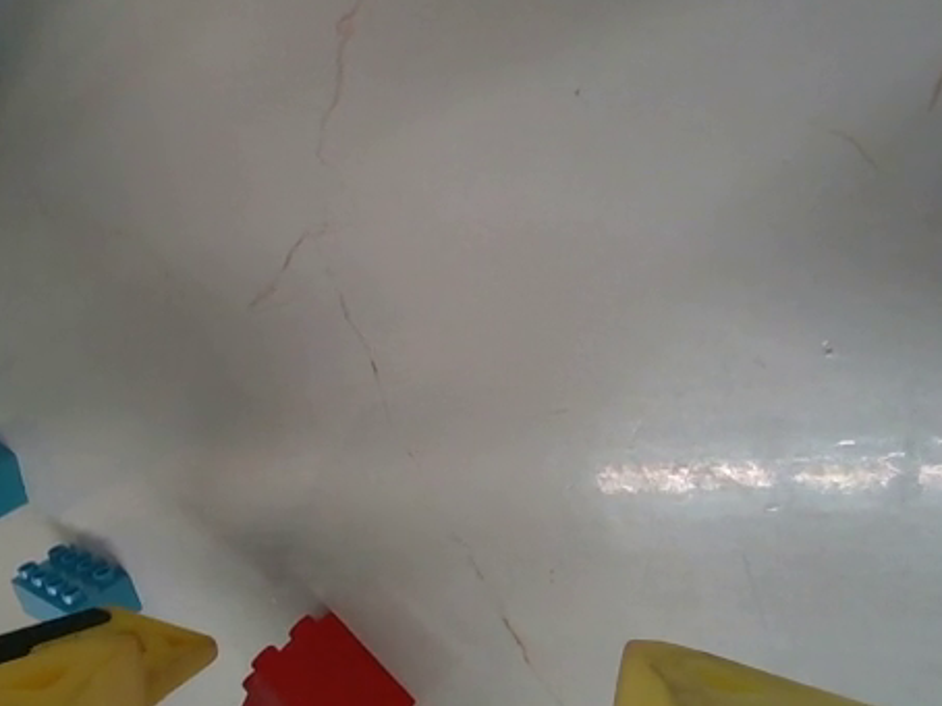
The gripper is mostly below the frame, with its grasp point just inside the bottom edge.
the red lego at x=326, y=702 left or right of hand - left
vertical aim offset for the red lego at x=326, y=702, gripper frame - 4.7 inches down
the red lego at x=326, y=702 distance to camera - 9.4 inches
